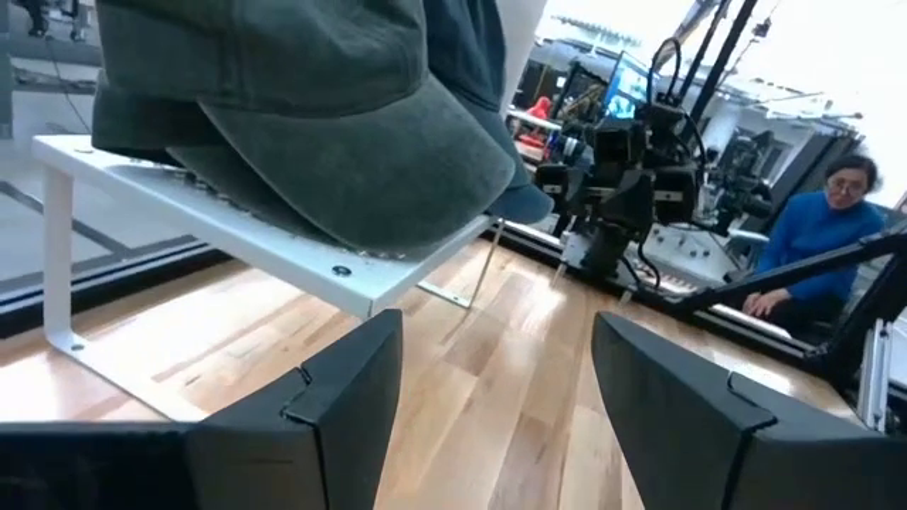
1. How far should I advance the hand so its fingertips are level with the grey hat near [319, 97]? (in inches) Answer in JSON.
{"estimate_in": 5.9}
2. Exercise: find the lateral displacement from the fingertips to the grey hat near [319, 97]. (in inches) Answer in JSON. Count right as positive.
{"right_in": -3.2}
